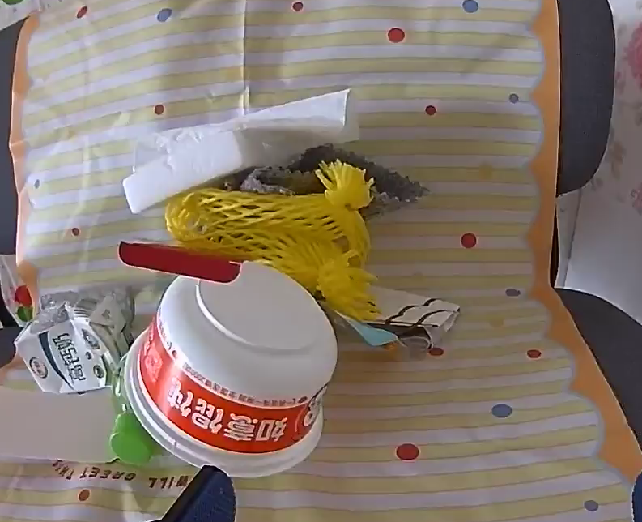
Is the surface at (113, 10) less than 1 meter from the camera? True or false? true
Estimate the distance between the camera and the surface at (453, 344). The surface at (453, 344) sits 0.412 meters from the camera.
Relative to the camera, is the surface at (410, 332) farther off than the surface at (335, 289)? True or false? true
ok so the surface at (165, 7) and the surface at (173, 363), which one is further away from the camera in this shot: From the camera's viewpoint, the farther of the surface at (165, 7) and the surface at (173, 363) is the surface at (165, 7).
